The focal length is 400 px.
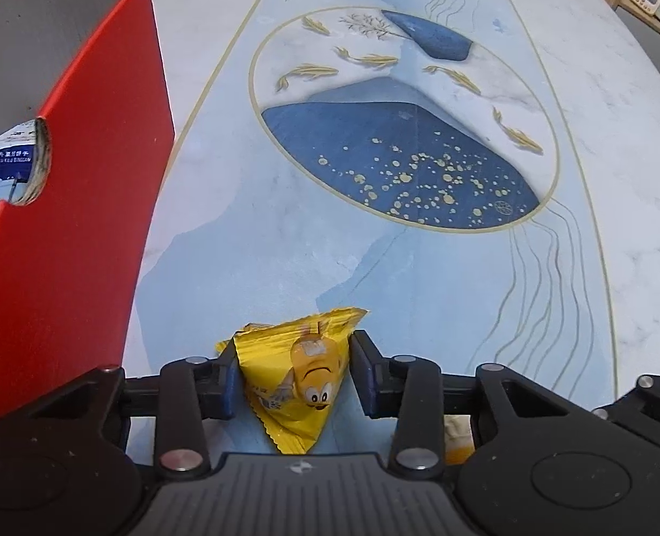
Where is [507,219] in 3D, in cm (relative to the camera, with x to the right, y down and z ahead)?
(11.1, -2.9, 23.3)

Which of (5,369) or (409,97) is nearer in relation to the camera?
(5,369)

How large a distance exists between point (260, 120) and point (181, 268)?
10.8 centimetres

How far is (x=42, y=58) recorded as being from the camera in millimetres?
152

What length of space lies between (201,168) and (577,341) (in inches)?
9.51

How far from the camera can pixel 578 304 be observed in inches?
8.49

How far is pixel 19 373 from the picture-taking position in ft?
0.27

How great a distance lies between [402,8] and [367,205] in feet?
0.82

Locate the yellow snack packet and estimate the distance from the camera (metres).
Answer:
(298,371), 0.123 metres

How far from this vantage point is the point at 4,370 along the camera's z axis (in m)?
0.07

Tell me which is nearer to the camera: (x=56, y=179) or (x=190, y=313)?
(x=56, y=179)

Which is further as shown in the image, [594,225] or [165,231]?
[594,225]

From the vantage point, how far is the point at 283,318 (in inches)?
7.30

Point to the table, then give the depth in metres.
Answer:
(628, 209), 0.263 metres

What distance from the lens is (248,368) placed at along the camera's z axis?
122 millimetres

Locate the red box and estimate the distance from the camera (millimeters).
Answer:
(51,232), 97 millimeters

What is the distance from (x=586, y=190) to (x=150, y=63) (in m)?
0.30

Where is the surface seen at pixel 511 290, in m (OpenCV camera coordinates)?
(0.103, 0.014, 0.212)

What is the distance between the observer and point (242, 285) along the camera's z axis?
0.619 ft

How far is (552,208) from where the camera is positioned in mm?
246
